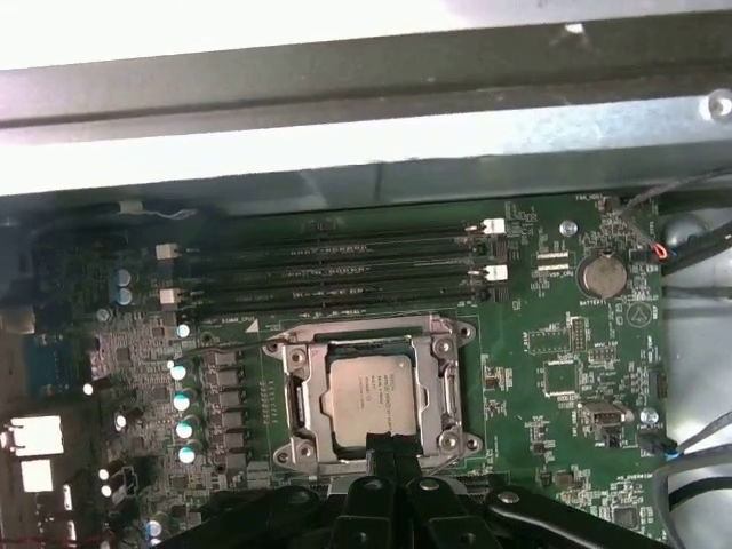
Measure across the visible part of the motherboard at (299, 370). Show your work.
True size ≈ 31.0 cm
Opposite edges: (28, 375), (661, 365)
Size in pixels = √((661 − 28)² + (375 − 365)²) = 633 px
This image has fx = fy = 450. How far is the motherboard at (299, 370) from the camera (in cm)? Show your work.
Distance from the camera = focal length × true size / size in pixels = 450 × 31.0 / 633 = 22.0 cm
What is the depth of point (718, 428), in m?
0.174
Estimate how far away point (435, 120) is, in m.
0.070
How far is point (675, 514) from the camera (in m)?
0.240
